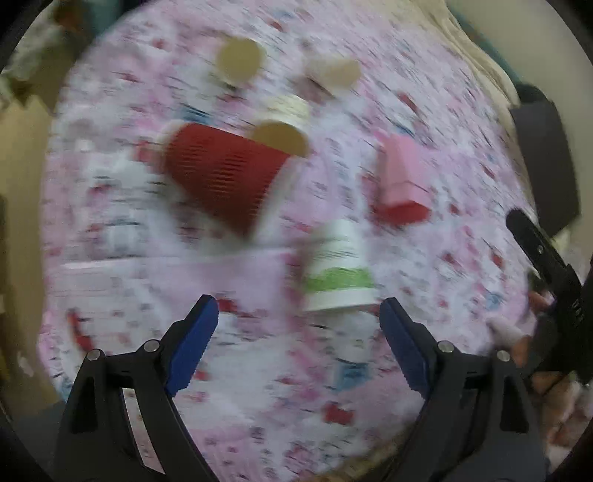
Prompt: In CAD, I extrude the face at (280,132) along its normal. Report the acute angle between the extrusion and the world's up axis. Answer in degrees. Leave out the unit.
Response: 67

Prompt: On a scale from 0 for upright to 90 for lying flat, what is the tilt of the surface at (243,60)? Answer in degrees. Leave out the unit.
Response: 13

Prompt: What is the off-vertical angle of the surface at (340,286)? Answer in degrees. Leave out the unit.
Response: 62

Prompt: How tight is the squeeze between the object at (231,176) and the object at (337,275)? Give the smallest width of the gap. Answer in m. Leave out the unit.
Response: 0.06

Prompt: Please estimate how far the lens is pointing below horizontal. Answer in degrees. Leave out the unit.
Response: 69

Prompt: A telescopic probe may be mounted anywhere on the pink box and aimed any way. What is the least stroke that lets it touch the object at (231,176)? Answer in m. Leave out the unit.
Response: 0.13

